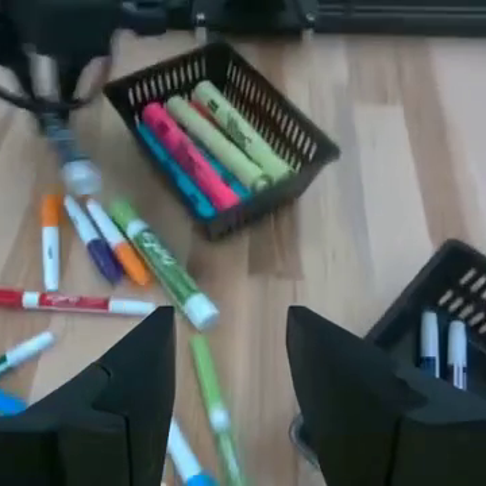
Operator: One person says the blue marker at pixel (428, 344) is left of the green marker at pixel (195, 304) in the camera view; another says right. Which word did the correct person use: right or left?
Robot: right
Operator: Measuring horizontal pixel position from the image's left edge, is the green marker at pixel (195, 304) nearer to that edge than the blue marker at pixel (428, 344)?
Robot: yes
